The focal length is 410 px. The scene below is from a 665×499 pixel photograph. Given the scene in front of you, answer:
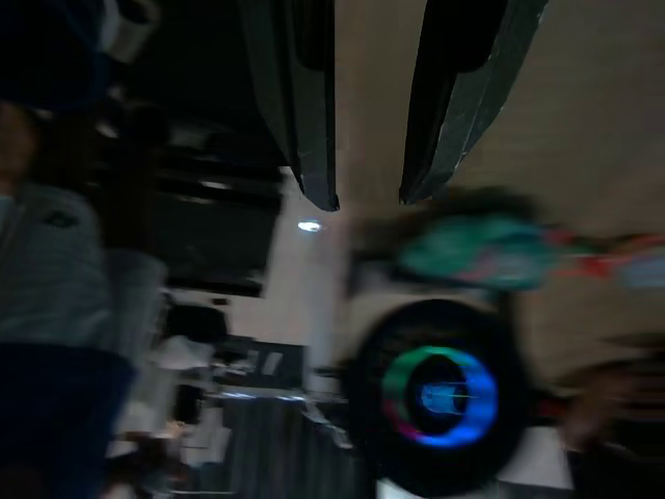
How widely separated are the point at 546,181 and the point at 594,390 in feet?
2.589

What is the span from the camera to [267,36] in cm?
6.2

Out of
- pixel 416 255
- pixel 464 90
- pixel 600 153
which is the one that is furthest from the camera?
pixel 416 255

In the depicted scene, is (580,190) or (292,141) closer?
(292,141)

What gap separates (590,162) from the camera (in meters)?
0.212

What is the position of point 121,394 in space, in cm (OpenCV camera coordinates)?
(-42.9, 28.8, 84.4)

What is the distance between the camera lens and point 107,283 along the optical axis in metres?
0.866

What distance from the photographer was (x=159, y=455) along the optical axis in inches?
34.83

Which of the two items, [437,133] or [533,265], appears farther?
[533,265]

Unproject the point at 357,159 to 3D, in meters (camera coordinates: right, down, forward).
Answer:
(0.013, -0.048, 0.214)

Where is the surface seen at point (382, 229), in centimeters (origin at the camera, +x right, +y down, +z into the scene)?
(3.3, -1.6, 27.6)

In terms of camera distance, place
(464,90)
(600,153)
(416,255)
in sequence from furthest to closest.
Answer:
1. (416,255)
2. (600,153)
3. (464,90)

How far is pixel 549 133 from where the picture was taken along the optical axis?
194 millimetres

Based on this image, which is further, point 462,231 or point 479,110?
point 462,231

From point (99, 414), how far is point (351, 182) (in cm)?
80.8

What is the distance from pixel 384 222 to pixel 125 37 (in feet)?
3.218

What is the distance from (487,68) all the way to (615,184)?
0.210 m

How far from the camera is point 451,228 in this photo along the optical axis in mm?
247

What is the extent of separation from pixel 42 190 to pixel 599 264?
0.904 metres

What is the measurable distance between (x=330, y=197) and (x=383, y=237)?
0.187m

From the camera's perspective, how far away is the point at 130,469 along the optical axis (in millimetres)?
851

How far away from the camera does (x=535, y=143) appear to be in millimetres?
200

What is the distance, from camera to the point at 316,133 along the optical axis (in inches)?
3.08
